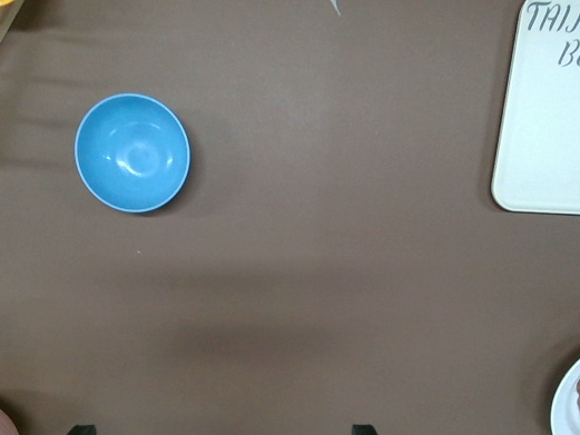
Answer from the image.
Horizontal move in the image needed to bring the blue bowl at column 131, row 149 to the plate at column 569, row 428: right.
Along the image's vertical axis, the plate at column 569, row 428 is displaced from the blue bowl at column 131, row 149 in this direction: down.
